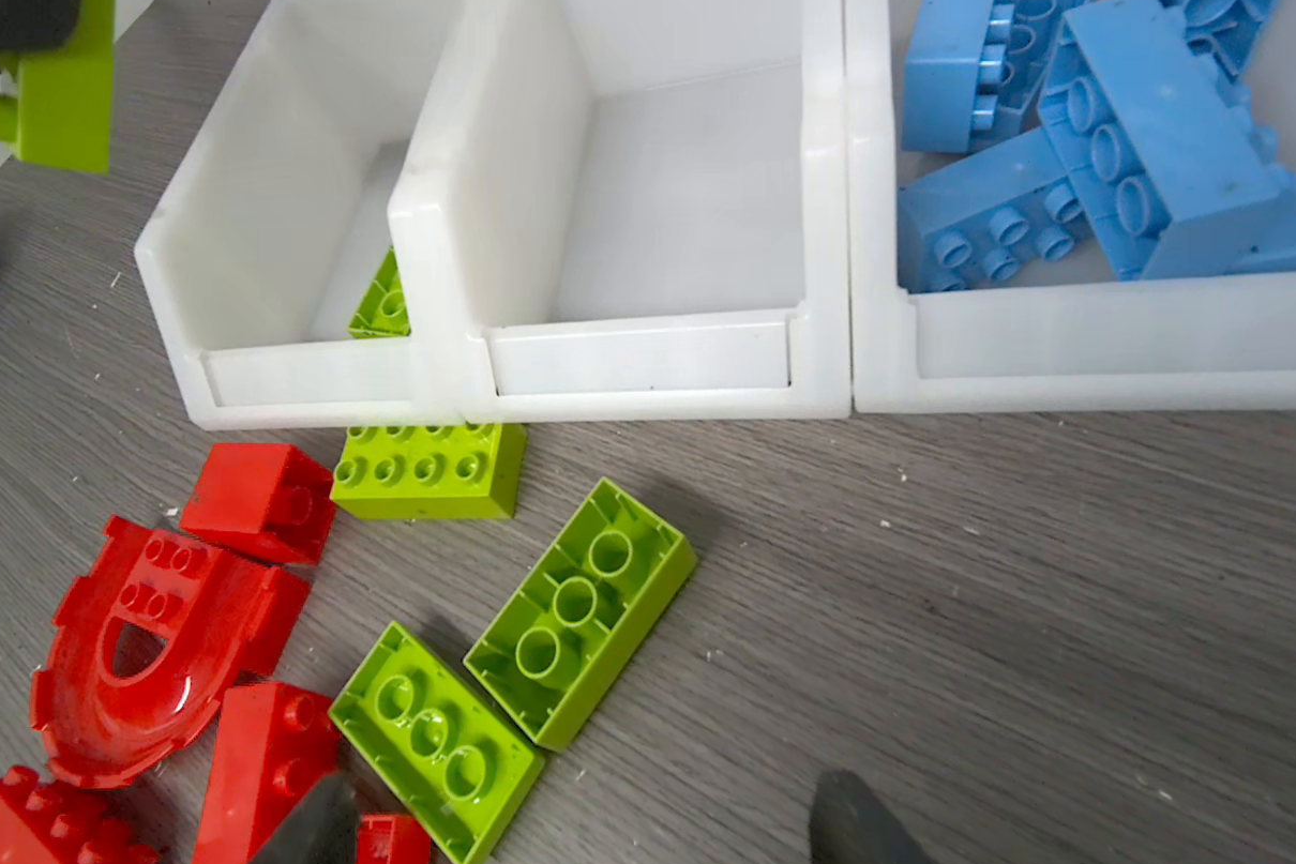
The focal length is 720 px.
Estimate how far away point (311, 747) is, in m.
0.214
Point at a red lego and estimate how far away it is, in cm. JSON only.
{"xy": [51, 861], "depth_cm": 20.6}
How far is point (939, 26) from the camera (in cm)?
20.4
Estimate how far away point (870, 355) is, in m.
0.184
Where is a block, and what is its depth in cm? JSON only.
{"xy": [602, 585], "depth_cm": 20.5}
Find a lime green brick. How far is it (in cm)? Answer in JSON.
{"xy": [416, 473], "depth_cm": 23.9}
